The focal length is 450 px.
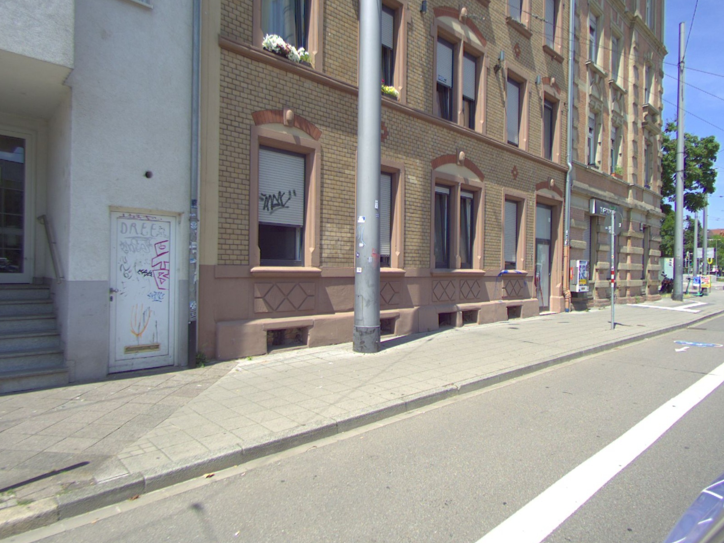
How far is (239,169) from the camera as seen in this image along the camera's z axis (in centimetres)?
686

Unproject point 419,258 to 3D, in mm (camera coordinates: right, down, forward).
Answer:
(1249, -278, 9807)

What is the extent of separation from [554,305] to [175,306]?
12237mm

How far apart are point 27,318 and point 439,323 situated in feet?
26.2

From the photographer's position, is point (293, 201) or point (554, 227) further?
point (554, 227)

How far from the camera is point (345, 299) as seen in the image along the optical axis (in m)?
8.36

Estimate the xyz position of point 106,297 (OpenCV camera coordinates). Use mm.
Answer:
(-3211, 320, 5632)

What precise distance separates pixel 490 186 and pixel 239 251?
7317 millimetres

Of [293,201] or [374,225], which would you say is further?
[374,225]

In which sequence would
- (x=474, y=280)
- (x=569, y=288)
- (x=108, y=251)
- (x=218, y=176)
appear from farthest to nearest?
(x=569, y=288)
(x=474, y=280)
(x=218, y=176)
(x=108, y=251)

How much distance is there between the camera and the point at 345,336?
8.27 m

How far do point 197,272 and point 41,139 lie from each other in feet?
10.0

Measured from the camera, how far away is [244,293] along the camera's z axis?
6942mm

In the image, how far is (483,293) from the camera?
38.0 ft

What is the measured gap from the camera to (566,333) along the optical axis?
10.1 metres

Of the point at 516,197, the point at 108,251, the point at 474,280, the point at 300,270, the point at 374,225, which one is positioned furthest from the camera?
the point at 516,197

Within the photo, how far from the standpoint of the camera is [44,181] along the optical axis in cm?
664

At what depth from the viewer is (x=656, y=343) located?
974 cm

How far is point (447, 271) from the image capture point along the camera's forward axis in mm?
10312

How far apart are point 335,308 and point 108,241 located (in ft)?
12.6

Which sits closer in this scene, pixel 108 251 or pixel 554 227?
pixel 108 251

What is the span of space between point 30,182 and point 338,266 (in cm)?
493

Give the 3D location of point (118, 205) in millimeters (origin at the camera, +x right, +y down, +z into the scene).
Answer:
(-3170, -823, 5833)
